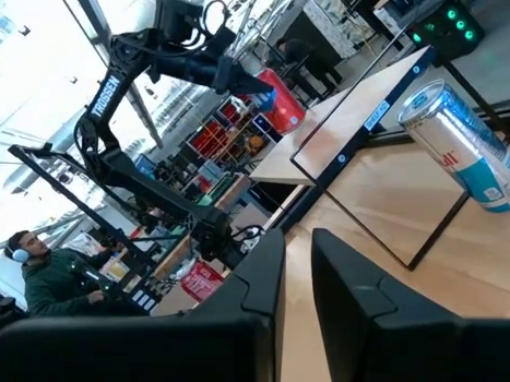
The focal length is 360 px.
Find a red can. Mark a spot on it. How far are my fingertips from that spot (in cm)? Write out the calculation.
Where the fingertips would meet: at (301, 245), depth: about 10.9 cm
Red can: at (201, 282), depth: about 65.9 cm
Forward = object depth - fingertip depth = 65.9 - 10.9 = 55.0 cm
Right of the fingertips: about -13.3 cm
Down from the fingertips: about 16.1 cm
Total distance = sqrt(forward^2 + right^2 + down^2) = sqrt(55.0^2 + (-13.3)^2 + 16.1^2) = 58.8 cm
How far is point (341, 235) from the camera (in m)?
0.572
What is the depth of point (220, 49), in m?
0.632
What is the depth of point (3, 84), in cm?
287.7
